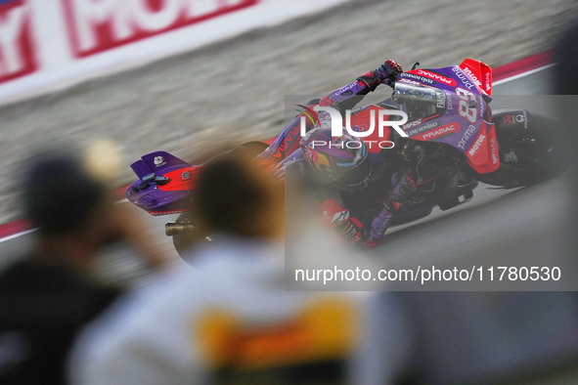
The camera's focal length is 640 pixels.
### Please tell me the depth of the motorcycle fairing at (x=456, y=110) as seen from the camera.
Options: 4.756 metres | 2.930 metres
2.930 metres

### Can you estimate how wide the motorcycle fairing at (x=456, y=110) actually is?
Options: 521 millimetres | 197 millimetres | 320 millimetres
521 millimetres

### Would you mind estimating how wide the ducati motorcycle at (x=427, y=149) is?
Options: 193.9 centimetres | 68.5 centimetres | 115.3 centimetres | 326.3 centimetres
68.5 centimetres

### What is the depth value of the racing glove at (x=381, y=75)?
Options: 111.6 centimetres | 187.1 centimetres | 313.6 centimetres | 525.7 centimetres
313.6 centimetres

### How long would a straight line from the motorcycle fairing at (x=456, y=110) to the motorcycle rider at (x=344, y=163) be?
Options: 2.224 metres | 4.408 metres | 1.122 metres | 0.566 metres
0.566 metres

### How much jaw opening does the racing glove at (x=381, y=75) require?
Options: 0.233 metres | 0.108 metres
0.108 metres

